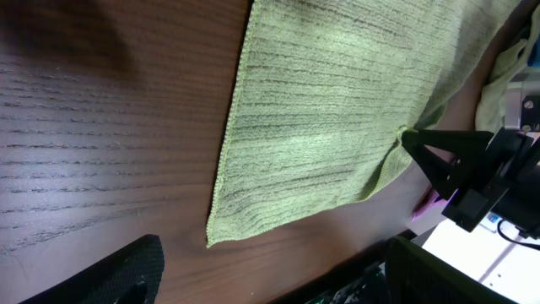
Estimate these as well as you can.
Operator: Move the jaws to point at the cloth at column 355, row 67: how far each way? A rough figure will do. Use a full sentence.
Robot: The sideways and vertical offset from the gripper's axis to the cloth at column 355, row 67 is 0.06 meters right and 0.04 meters up.
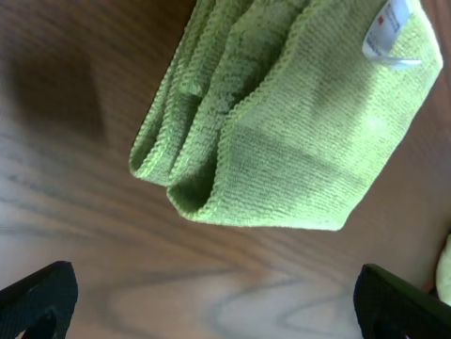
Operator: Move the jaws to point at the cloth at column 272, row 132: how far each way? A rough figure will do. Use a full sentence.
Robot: The sideways and vertical offset from the gripper's axis to the cloth at column 272, row 132 is 0.03 meters right and 0.03 meters up.
